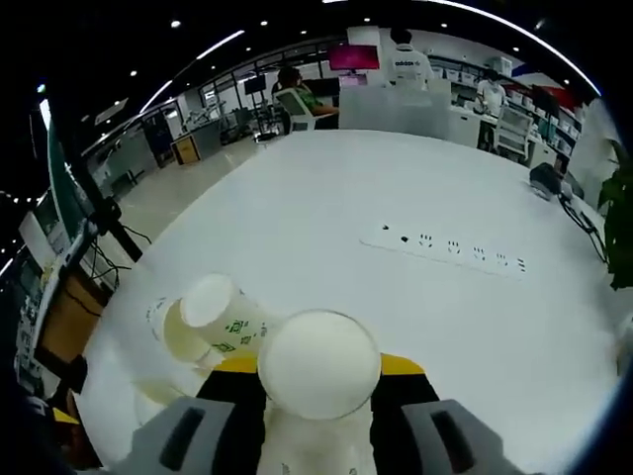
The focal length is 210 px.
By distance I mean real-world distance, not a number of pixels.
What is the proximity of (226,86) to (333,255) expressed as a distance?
6.03 meters

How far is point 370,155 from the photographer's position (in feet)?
1.62

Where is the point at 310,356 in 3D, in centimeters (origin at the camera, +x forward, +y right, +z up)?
(7.6, -0.3, -4.2)

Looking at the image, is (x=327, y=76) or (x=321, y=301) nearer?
(x=321, y=301)

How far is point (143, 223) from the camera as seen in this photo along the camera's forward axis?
215.8 centimetres

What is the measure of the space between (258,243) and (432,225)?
0.27m

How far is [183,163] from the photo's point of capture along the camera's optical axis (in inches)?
145.95

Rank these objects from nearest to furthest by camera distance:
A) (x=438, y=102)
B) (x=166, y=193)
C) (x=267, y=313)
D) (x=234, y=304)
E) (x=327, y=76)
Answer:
(x=234, y=304)
(x=267, y=313)
(x=438, y=102)
(x=166, y=193)
(x=327, y=76)

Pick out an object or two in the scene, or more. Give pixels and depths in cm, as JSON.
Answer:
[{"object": "tabletop", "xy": [326, 198], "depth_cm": 36.6}, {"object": "cup", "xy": [318, 381], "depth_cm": 7.0}, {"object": "white power strip", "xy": [450, 246], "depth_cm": 24.6}]

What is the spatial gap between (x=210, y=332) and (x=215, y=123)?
16.251 ft

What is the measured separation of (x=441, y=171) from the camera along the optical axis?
403 mm

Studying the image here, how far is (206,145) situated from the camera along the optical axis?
3.47 meters

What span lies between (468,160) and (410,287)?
520 mm

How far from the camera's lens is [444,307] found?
19.1cm

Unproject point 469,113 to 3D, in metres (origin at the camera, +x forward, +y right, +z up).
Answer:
(1.430, 1.673, 1.551)

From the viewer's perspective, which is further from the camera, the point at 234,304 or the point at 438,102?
the point at 438,102

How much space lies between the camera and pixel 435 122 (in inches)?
22.39

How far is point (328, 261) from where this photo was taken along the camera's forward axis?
0.26 meters
